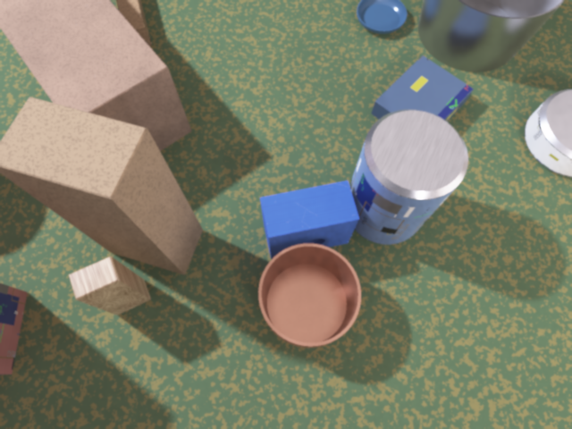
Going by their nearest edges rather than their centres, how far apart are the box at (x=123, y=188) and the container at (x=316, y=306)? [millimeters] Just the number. 72
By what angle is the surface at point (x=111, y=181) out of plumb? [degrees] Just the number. 90
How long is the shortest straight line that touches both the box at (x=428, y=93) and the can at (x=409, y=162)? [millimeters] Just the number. 41
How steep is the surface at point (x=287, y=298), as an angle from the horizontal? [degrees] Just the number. 0
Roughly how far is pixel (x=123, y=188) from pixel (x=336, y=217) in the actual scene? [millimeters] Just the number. 163
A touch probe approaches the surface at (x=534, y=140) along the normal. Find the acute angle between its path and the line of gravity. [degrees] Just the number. 90
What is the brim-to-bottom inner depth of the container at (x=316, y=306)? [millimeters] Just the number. 45
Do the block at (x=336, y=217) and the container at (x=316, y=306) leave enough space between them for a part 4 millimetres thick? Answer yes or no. Yes
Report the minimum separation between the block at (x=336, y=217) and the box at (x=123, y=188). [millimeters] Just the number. 57
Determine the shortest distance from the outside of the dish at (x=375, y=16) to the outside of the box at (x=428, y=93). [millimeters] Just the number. 52
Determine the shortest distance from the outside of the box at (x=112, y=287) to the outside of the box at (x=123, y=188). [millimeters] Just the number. 14
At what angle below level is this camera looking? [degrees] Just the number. 68
